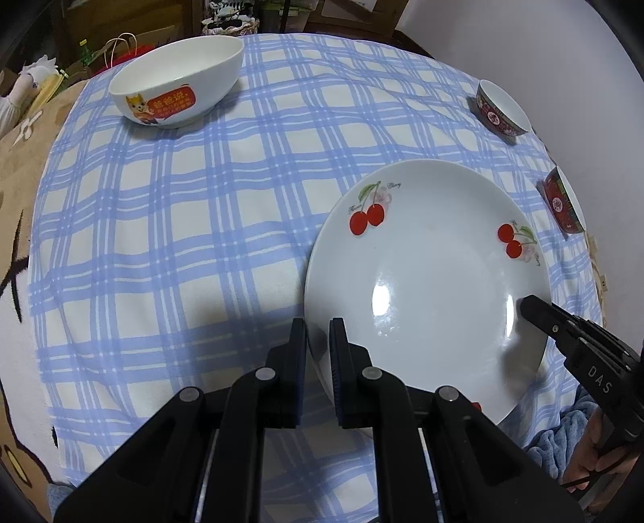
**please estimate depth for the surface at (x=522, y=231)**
Looks like 14.1 cm.

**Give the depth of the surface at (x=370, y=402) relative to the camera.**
6.8 cm from the camera.

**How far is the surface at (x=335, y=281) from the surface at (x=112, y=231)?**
~16.3 cm

